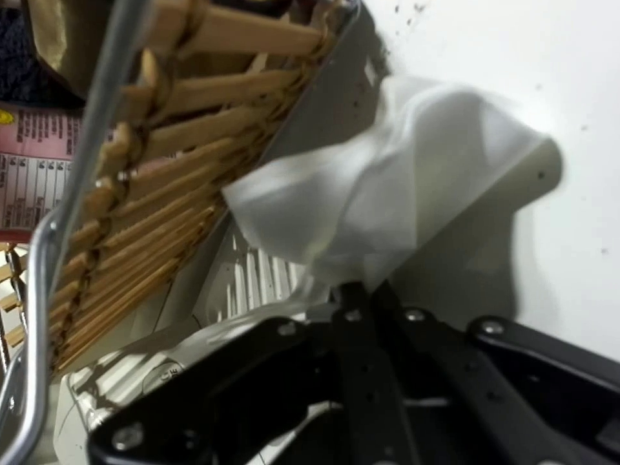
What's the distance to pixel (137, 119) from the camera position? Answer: 9.5 cm
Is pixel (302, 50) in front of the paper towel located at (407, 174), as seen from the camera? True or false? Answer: false
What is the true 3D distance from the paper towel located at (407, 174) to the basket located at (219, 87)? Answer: 5.4 cm
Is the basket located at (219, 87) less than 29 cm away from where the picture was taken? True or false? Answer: true
